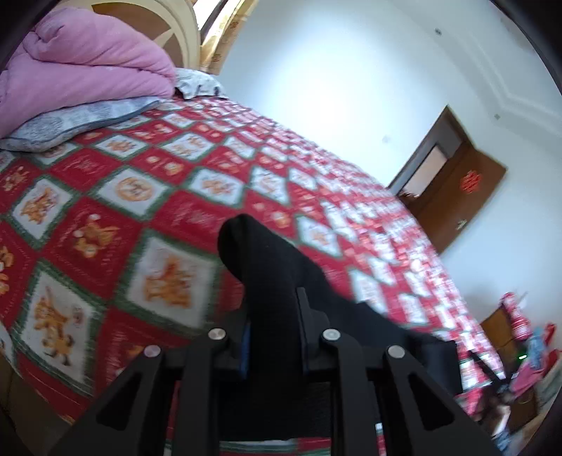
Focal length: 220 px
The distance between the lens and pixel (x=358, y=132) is 209 centimetres.
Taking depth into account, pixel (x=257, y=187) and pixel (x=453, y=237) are 281 centimetres apart.
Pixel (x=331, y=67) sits 163 centimetres from the camera.
